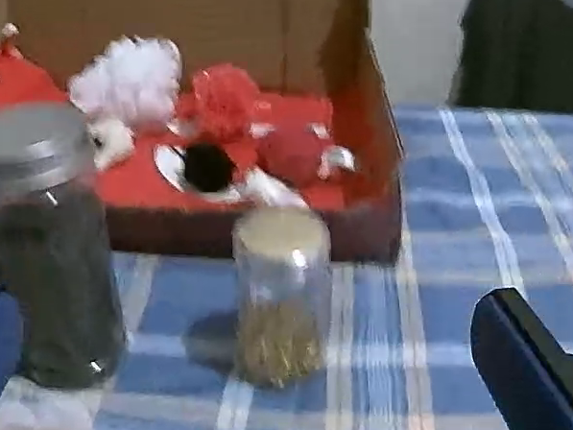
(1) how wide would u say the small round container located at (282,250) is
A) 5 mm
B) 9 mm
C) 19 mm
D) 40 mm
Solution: D)
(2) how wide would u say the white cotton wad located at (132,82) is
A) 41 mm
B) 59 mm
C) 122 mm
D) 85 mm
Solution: D)
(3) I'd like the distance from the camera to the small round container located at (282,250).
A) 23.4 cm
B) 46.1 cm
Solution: A)
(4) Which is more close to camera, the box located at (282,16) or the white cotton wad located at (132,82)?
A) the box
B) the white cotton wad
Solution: B)
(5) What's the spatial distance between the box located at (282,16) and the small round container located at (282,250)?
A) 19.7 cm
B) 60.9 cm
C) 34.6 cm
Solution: C)
